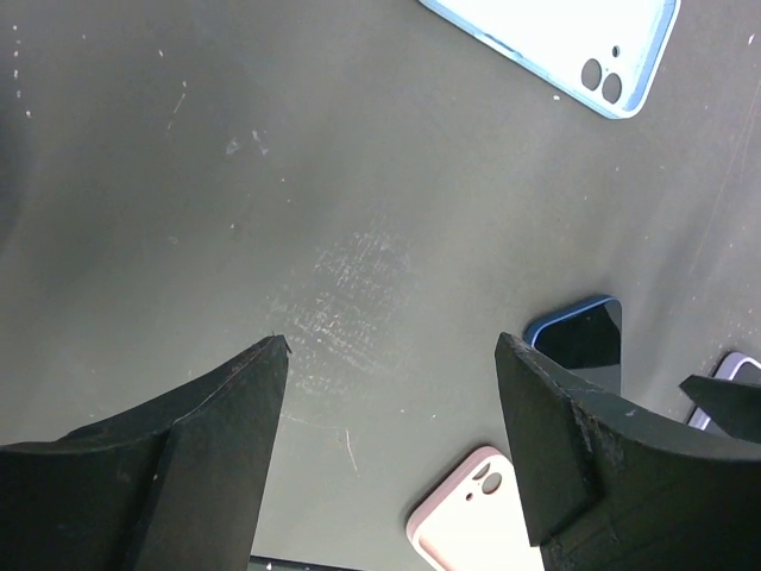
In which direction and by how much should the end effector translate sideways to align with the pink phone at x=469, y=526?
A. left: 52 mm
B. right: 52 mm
B

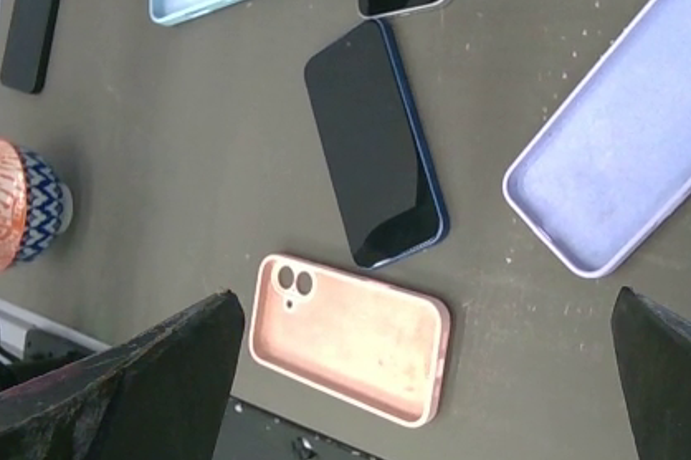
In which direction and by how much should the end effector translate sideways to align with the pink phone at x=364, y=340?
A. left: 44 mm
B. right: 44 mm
A

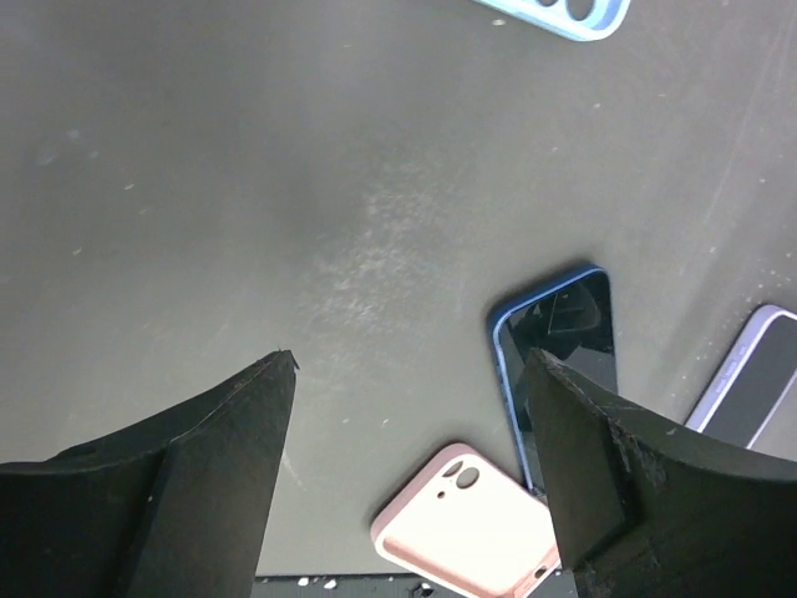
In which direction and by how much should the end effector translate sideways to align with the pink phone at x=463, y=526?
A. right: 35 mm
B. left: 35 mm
A

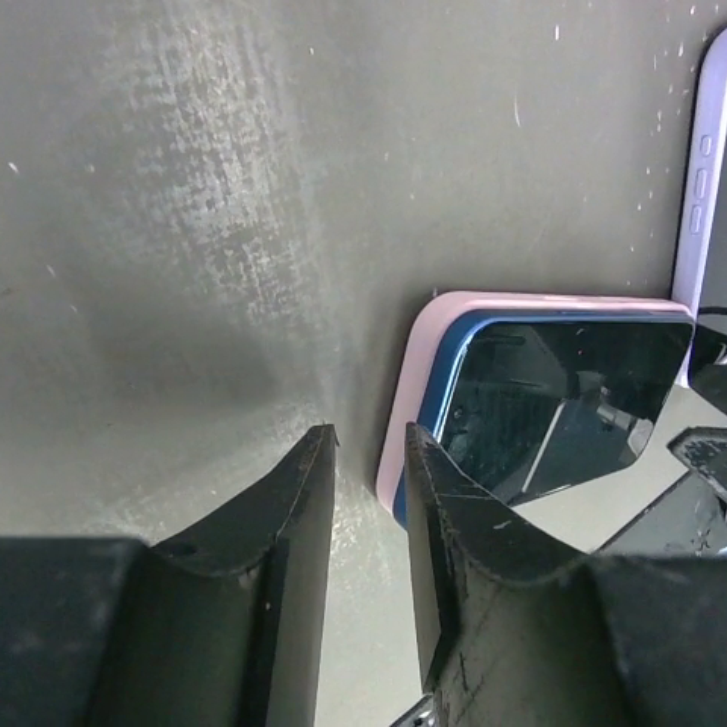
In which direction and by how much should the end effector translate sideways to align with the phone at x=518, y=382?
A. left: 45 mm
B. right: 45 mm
B

